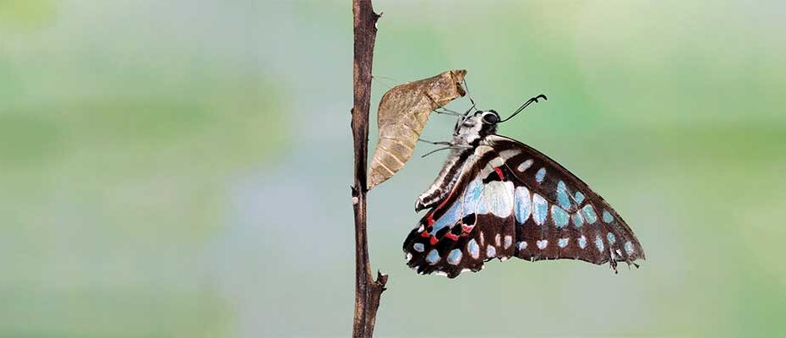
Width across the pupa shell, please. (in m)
approximately 0.009 m
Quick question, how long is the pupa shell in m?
approximately 0.027 m
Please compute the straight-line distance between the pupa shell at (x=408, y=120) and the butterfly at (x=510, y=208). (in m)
approximately 0.038 m
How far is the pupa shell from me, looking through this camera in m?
approximately 0.204 m
